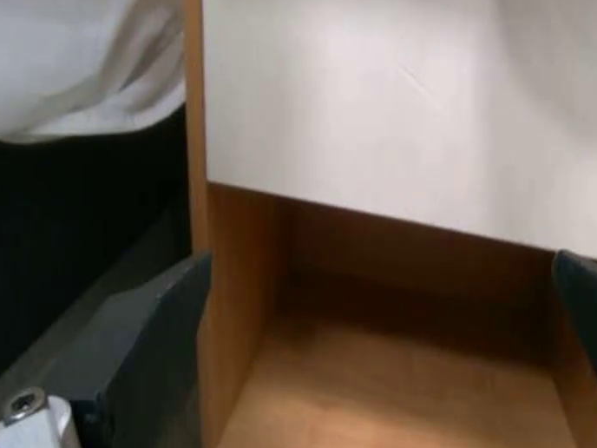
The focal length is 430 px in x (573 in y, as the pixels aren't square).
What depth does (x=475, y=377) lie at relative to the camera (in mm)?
495

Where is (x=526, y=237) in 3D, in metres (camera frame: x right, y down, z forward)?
(0.150, 0.006, 0.267)

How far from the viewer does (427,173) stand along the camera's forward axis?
27.0 centimetres

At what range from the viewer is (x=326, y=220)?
0.630m

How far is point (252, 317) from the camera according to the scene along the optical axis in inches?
18.53

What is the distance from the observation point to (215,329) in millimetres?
374

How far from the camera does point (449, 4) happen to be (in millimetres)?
238

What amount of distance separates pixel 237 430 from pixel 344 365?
0.140 meters

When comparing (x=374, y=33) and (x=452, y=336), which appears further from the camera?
(x=452, y=336)

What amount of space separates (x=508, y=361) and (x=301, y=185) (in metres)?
0.375

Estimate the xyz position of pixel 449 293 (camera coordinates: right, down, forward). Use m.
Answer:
(0.224, 0.077, 0.611)

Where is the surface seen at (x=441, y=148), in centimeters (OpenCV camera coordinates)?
(9.0, -3.6, 26.3)

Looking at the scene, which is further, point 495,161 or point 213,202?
point 213,202

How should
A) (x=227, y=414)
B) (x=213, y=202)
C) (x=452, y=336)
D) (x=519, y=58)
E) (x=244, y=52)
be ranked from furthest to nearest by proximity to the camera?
1. (x=452, y=336)
2. (x=227, y=414)
3. (x=213, y=202)
4. (x=244, y=52)
5. (x=519, y=58)

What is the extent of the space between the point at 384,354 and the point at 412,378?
0.141ft

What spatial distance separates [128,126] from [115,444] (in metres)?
0.275

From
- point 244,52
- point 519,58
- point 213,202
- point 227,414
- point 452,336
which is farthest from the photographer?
point 452,336

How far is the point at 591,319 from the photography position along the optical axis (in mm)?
96

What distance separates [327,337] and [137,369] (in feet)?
1.519

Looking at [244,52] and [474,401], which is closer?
[244,52]

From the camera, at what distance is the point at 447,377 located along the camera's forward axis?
494 millimetres

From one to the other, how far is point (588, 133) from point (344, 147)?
0.148 m

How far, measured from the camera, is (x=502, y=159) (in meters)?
0.255
